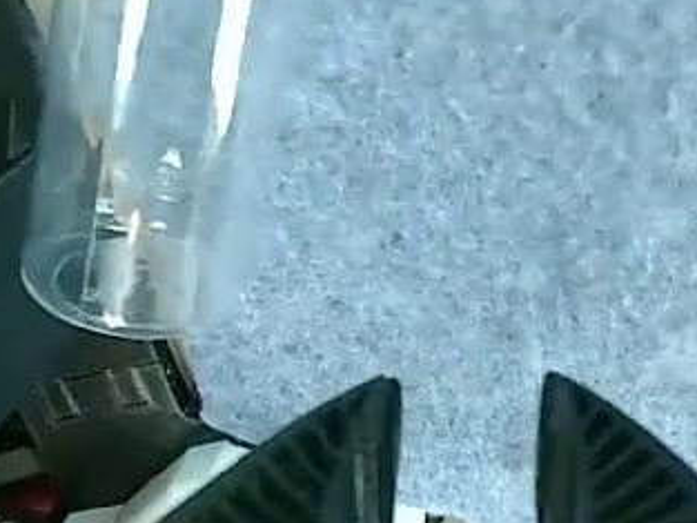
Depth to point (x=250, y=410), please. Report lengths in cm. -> 23.8
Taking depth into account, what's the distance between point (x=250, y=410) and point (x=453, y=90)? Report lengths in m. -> 0.090
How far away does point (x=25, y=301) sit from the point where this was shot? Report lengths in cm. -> 20.1
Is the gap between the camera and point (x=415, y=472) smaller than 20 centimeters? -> no
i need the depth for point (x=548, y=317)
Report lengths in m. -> 0.218
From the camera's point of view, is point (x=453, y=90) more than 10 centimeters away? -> yes
